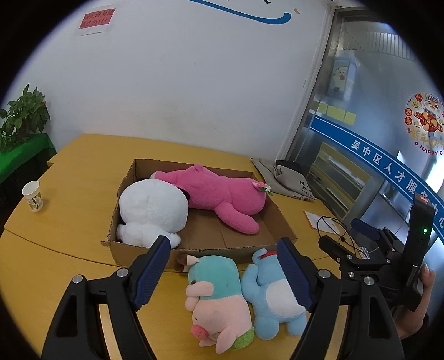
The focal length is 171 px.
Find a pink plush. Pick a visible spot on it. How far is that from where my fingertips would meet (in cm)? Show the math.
Where the fingertips would meet: pixel (223, 235), depth ~ 13.1 cm
Pink plush: pixel (219, 193), depth ~ 48.1 cm
Forward = object depth - fingertip depth = 48.1 - 13.1 = 35.0 cm
Right of the fingertips ~ -1.0 cm
Down from the fingertips ~ -2.7 cm
Distance = sqrt(forward**2 + right**2 + down**2) = sqrt(35.0**2 + (-1.0)**2 + (-2.7)**2) = 35.1 cm
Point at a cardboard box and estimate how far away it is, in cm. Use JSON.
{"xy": [122, 249], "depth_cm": 25.9}
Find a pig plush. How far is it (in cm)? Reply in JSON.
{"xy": [216, 302], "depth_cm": 22.9}
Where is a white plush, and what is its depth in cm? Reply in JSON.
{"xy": [153, 211], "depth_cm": 31.4}
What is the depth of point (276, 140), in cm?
109.5
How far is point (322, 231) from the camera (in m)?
0.622
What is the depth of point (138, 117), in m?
0.810
